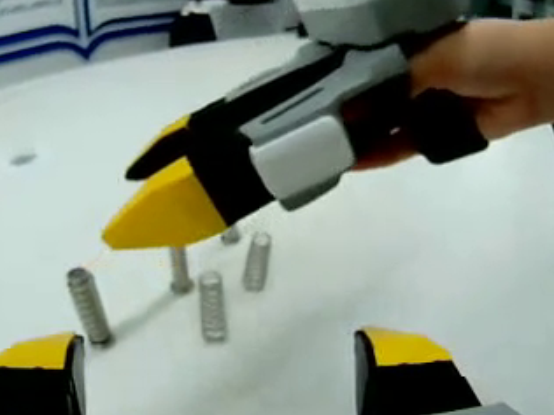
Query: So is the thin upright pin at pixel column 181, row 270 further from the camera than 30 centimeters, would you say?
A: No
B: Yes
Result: A
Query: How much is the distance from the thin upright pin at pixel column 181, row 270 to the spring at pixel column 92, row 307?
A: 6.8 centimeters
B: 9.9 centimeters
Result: A
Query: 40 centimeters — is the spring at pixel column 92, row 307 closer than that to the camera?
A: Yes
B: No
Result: A
